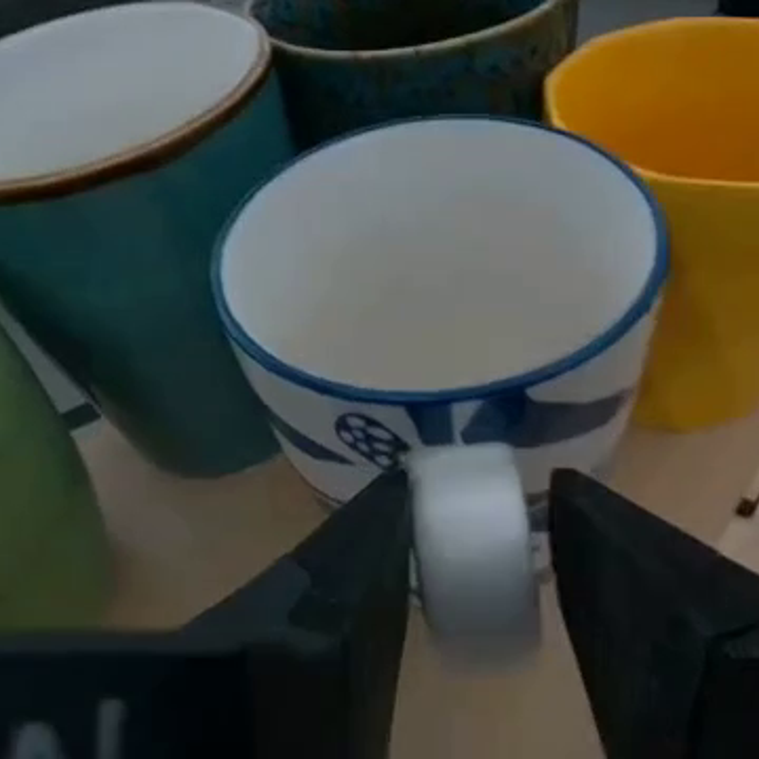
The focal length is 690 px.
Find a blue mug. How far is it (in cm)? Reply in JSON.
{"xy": [76, 150], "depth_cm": 13.4}
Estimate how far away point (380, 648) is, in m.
0.076
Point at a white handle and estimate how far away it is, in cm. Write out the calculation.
Pixel: (471, 517)
Edges: (463, 448), (485, 662)
Span in the image = sqrt((485 - 463)^2 + (662 - 448)^2) = 215 px
Real span: about 3.1 cm
Depth = focal length * real span / span in the image = 690 * 3.1 / 215 = 9.9 cm
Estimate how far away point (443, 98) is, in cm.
17.6
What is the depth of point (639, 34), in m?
0.192
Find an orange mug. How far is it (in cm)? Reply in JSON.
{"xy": [755, 114], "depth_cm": 20.2}
